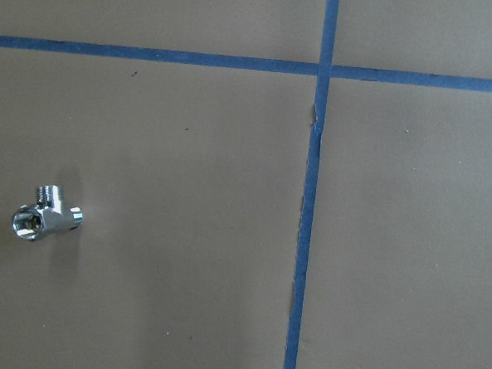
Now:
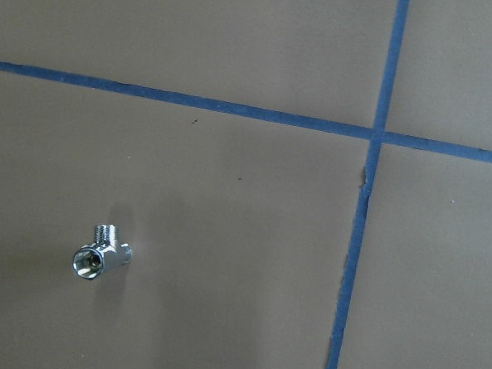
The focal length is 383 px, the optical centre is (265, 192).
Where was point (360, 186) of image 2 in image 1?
[311, 125]
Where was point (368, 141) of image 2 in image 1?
[316, 77]
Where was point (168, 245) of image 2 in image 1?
[120, 204]
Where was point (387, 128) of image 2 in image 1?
[333, 62]
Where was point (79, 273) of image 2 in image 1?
[18, 233]
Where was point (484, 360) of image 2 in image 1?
[452, 291]
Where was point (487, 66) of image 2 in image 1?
out of view
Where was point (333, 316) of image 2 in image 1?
[294, 261]
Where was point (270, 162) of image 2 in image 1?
[215, 108]
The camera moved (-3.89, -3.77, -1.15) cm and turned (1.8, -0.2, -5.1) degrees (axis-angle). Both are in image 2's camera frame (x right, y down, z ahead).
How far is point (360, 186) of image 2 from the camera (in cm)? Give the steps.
Match in image 1: (311, 125)
Lens distortion: small
Corrected for the turn = (311, 125) rotated by (-1.8, 0.2, 5.1) degrees = (317, 142)
Shift in y = 142 - 186 = -44 px
Pixels from centre = 142 - 192 = -50 px
Depth = (focal length · move down - pixels from centre · move ahead) / shift = (383 · (-3.77) - (-50) · (-1.15)) / (-44) = (-1443.91 - 57.5) / (-44) = -1501.41 / (-44) = 34.1 cm
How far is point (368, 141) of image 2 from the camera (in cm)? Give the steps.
Match in image 1: (316, 77)
Lens distortion: small
Corrected for the turn = (316, 77) rotated by (-1.8, 0.2, 5.1) degrees = (326, 95)
Shift in y = 95 - 141 = -46 px
Pixels from centre = 95 - 192 = -97 px
Depth = (focal length · move down - pixels from centre · move ahead) / shift = (383 · (-3.77) - (-97) · (-1.15)) / (-46) = (-1443.91 - 111.55) / (-46) = -1555.46 / (-46) = 33.8 cm
